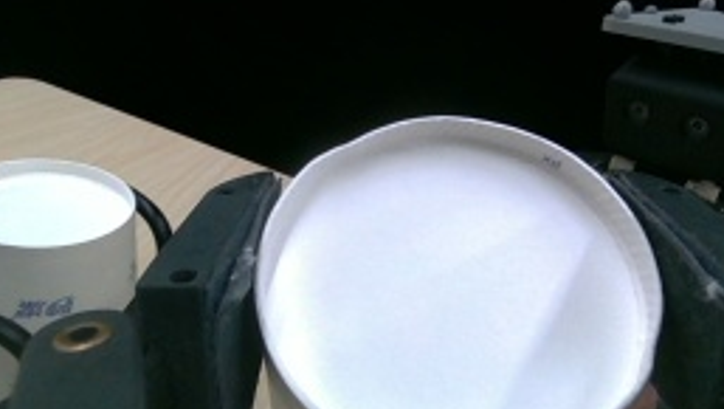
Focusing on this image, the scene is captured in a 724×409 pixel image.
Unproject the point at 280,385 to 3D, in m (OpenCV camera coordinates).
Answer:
(-0.010, 0.022, 0.075)

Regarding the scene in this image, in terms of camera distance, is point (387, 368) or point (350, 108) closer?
point (387, 368)

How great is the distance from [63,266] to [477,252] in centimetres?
13.8

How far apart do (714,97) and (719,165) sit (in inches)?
0.85

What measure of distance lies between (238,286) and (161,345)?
12 millimetres

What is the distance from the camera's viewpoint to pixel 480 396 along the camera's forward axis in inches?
2.94

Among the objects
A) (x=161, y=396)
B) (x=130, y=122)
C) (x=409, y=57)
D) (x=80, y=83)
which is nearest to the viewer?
(x=161, y=396)

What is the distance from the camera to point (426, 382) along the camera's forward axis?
7.6cm

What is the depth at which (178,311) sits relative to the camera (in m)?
0.07

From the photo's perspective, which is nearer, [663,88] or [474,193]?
[474,193]

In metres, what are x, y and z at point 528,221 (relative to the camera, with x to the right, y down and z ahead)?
(0.024, 0.002, 0.086)

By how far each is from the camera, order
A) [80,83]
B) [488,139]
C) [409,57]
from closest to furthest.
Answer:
[488,139]
[409,57]
[80,83]

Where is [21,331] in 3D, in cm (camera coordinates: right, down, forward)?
(-8.9, 3.3, 16.3)

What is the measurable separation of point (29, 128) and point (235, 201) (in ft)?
1.68

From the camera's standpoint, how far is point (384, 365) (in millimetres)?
77

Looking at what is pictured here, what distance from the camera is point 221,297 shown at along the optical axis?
0.07 meters

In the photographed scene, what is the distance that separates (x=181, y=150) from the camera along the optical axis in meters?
0.56

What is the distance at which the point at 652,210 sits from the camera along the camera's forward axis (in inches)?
3.47

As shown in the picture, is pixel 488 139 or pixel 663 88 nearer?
pixel 488 139

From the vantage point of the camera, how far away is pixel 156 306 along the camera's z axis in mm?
70

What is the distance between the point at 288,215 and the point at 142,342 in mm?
25

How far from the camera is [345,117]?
3.753 feet
